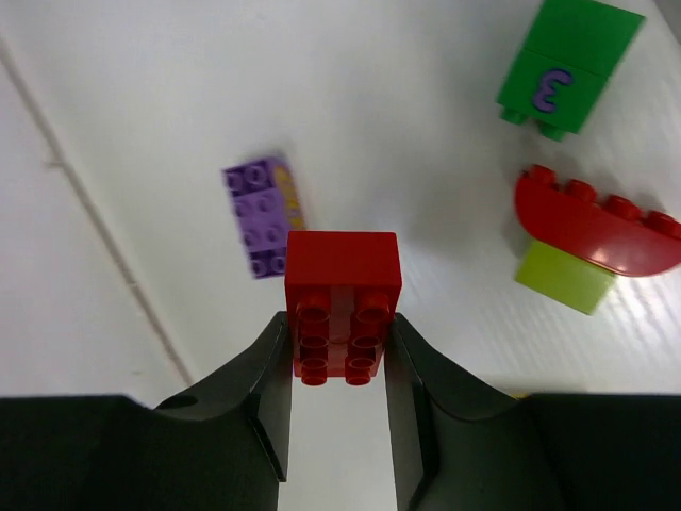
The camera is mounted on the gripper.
### If you walked around to the far side and faced the camera, would the green brick @ column 576, row 282 be on your left or right relative to the red lego @ column 344, row 277?
left

### If a robot used the red lego @ column 344, row 277's position as its estimate of where the green brick @ column 576, row 282 is, which way would that estimate be off in the image, left or right?
left

